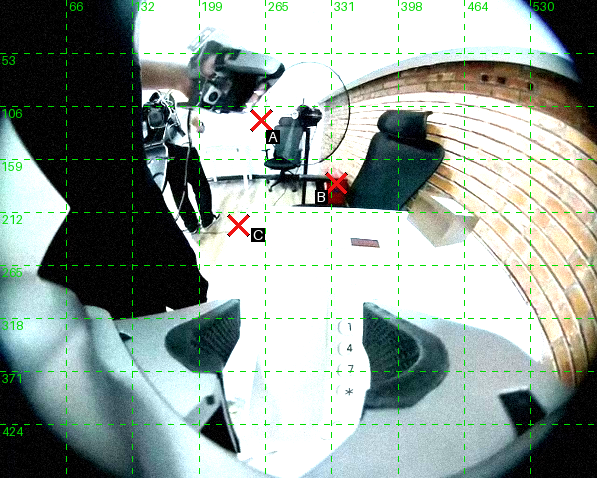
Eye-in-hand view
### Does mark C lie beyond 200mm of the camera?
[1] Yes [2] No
[1]

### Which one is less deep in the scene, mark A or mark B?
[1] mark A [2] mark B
[2]

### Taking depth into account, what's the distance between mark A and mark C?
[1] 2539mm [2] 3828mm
[1]

